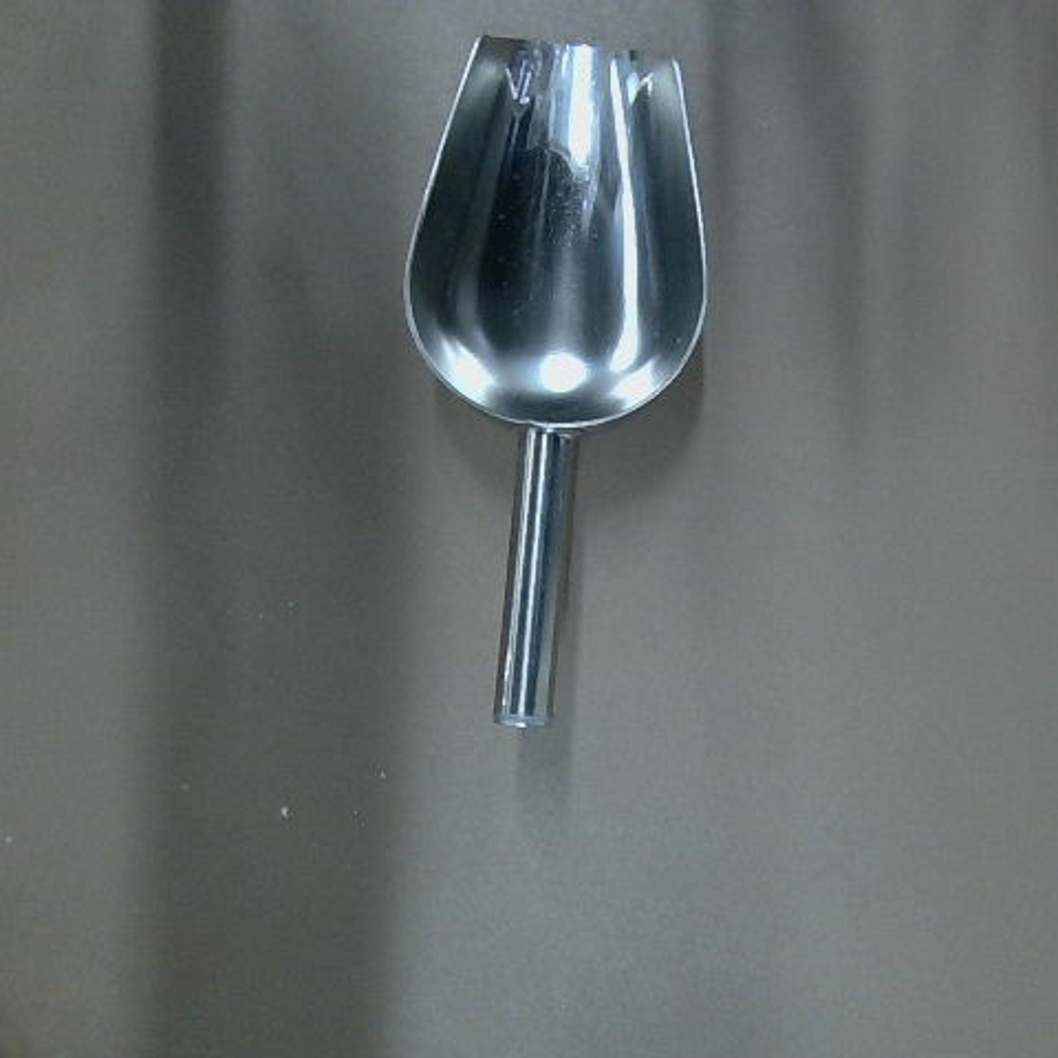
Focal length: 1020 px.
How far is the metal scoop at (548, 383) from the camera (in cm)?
34.9
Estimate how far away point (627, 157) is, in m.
0.35
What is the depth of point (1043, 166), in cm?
38.0
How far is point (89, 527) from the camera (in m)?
0.36
